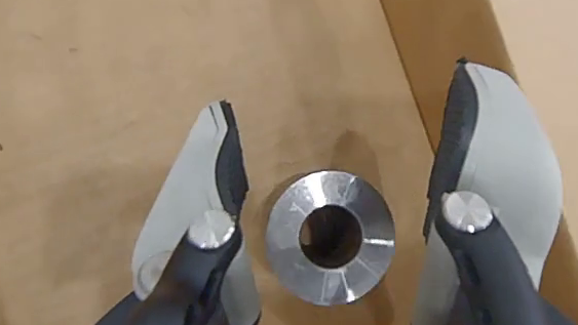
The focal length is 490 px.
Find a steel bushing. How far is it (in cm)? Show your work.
Position in the image: (333, 283)
Edge pixels: (330, 170), (330, 306)
Size in the image = 306 − 170 = 136 px
Actual size ≈ 3.8 cm
Distance = focal length × actual size ÷ size in the image = 490 × 3.8 ÷ 136 = 13.7 cm
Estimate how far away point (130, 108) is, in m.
0.179
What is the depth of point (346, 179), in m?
0.144
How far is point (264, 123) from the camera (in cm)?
18.9
